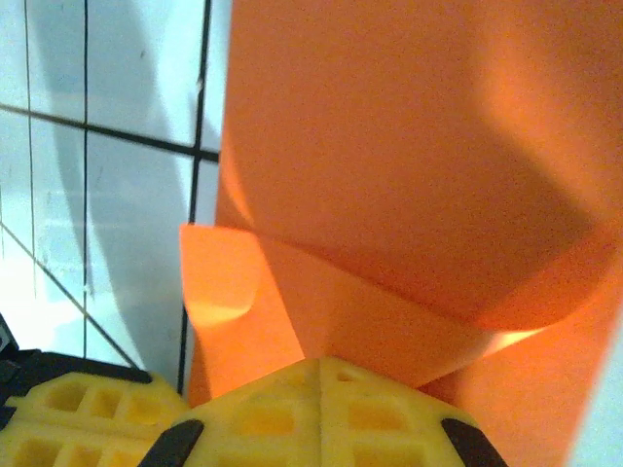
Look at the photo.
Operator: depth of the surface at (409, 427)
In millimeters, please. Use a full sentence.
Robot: The depth of the surface at (409, 427) is 63mm.
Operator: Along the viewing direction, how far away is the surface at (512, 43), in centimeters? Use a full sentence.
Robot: The surface at (512, 43) appears at a camera distance of 6.2cm.
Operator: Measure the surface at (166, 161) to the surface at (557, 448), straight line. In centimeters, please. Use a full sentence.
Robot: The surface at (166, 161) and the surface at (557, 448) sit about 13.5cm from each other.
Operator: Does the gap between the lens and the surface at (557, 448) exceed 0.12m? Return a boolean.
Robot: False
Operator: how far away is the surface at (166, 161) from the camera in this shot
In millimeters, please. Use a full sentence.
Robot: The camera is separated from the surface at (166, 161) by 138mm.
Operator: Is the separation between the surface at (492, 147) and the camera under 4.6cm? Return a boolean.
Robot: False
